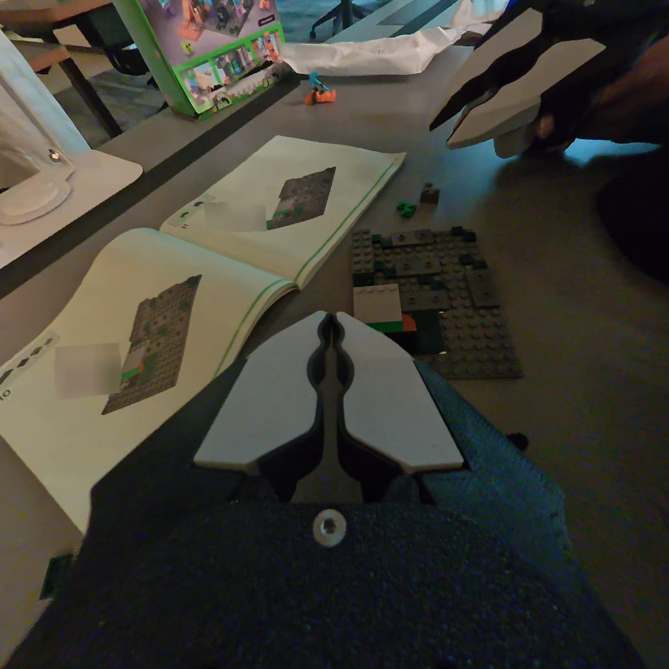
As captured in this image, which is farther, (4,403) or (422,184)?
(422,184)

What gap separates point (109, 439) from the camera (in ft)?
0.575

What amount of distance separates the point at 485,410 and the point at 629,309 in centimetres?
11.9

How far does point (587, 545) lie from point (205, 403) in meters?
0.170

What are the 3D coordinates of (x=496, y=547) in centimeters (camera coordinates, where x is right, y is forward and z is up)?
(2.7, 4.7, -3.6)

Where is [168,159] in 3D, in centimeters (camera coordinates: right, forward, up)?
(-21.8, 36.8, 23.0)

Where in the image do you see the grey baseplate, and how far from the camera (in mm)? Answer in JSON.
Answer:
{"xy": [474, 347], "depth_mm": 176}

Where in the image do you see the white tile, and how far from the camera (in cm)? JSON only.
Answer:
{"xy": [376, 302], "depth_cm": 19.9}

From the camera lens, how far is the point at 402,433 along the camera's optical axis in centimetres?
7.1

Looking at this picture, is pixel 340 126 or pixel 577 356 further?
pixel 340 126

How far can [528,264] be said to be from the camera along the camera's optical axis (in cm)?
20.6

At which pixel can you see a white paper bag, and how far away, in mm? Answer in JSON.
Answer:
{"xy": [362, 54], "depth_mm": 387}

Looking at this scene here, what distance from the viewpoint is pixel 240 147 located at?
1.184ft

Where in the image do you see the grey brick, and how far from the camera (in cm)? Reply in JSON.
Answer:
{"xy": [429, 193], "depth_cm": 24.9}

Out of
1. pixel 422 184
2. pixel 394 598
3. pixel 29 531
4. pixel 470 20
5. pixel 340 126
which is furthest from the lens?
pixel 470 20

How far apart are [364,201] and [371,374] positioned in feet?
0.733

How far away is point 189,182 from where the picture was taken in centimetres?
33.1

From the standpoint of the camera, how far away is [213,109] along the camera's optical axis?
0.425m

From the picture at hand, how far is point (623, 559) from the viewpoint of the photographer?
0.119 m

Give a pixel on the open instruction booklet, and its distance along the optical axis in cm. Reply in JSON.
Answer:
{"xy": [253, 253], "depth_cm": 24.4}

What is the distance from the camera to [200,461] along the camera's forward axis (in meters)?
0.063

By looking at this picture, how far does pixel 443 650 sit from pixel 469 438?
0.134 ft
